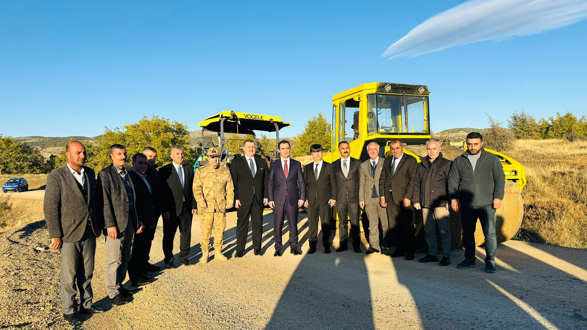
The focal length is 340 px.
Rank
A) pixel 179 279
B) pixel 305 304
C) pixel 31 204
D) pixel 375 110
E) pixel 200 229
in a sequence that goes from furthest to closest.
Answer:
pixel 31 204 > pixel 200 229 > pixel 375 110 > pixel 179 279 > pixel 305 304

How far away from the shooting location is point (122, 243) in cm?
430

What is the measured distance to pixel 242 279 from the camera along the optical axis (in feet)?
16.4

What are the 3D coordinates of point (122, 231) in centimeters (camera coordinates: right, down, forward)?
(-212, 83, 421)

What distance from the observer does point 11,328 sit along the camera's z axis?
342 centimetres

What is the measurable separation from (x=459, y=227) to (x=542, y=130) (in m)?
33.7

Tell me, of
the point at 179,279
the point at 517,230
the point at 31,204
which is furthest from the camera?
the point at 31,204

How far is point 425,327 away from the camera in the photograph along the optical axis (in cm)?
334

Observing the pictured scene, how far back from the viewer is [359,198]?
21.2ft

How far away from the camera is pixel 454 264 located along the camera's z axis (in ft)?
17.8

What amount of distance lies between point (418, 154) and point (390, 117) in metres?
1.22

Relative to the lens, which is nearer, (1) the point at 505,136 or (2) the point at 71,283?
(2) the point at 71,283

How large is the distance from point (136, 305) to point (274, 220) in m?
2.77

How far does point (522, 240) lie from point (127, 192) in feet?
24.8

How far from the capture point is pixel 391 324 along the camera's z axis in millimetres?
3424

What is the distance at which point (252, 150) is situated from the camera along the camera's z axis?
6250 millimetres

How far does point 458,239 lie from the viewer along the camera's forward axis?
6102 mm

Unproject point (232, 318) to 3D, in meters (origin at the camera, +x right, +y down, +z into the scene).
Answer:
(-0.67, 1.67, 3.71)

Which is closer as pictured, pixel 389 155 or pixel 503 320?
pixel 503 320

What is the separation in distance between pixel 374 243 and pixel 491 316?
2.88m

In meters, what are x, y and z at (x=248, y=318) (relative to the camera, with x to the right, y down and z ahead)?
(-0.49, 1.67, 3.68)

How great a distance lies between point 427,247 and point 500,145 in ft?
59.1

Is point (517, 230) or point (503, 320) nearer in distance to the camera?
point (503, 320)
